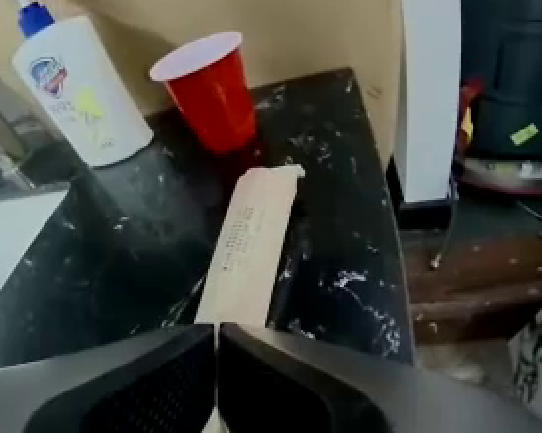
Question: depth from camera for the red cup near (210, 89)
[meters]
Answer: I'd say 0.181 m.

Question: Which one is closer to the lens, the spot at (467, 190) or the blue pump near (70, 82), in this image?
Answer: The blue pump near (70, 82).

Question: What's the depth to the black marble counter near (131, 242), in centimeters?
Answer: The depth is 19.4 cm.

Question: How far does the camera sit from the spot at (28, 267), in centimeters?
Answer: Looks like 20.1 cm.

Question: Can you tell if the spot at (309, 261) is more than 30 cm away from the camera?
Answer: no

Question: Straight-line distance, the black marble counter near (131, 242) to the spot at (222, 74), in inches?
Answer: Close to 5.1 in.

